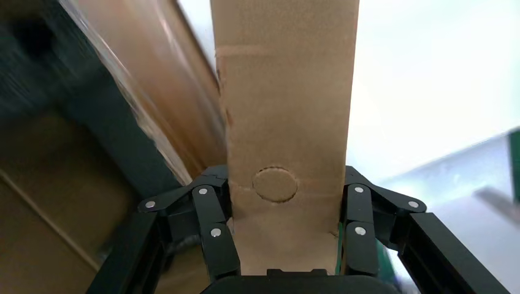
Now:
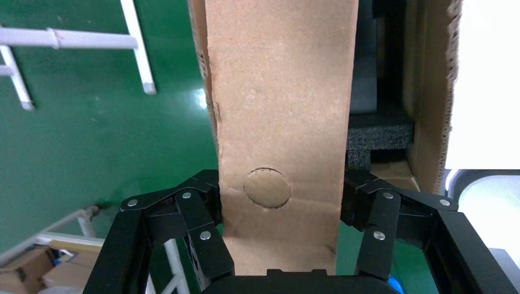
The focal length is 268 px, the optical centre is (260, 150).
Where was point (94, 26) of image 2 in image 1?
out of view
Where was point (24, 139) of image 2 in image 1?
out of view
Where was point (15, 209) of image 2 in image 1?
out of view
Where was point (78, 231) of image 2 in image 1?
out of view
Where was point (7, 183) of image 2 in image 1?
out of view
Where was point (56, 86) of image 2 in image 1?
out of view
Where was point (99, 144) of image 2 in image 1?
out of view
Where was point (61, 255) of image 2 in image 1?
out of view
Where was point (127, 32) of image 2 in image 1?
out of view
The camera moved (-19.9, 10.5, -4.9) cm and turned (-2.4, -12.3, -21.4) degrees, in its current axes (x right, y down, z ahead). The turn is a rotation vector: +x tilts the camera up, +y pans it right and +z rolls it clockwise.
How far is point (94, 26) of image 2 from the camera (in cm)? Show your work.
Same point in image 1: out of view, so can't triangulate
Estimated depth: about 131.8 cm
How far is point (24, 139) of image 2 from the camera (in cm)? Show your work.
Same point in image 1: out of view, so can't triangulate
Estimated depth: about 189.2 cm
